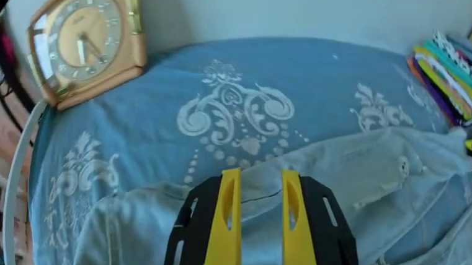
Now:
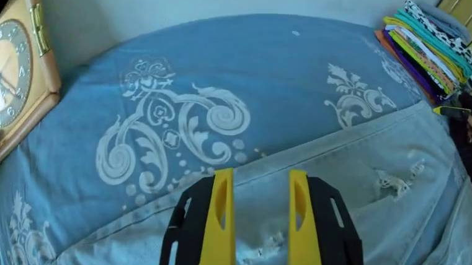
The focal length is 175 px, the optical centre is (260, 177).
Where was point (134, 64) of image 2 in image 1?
[210, 61]
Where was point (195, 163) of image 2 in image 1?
[253, 132]
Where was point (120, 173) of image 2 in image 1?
[196, 129]
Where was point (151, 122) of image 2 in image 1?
[224, 102]
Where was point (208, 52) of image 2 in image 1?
[267, 63]
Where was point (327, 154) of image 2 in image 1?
[347, 144]
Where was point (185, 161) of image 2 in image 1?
[247, 129]
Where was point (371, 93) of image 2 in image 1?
[391, 109]
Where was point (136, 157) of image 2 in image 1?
[211, 121]
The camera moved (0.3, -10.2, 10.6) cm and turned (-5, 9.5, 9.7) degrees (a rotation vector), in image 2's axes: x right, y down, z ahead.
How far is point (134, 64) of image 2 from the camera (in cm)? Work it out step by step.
In image 1: (210, 61)
Lens distortion: too large to triangulate
Estimated depth ~ 29.3 cm
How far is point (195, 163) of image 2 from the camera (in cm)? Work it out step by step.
In image 1: (253, 132)
Lens distortion: small
Without the rotation = (253, 132) rotated by (5, -9.5, -9.7) degrees = (214, 118)
Parallax in y = 118 - 163 = -45 px
Pixels from centre = 118 - 177 = -59 px
Depth = (focal length * move down - pixels from centre * move ahead) / parallax = (175 * (-10.2) - (-59) * 10.6) / (-45) = (-1785 - (-625.4)) / (-45) = -1159.6 / (-45) = 25.8 cm
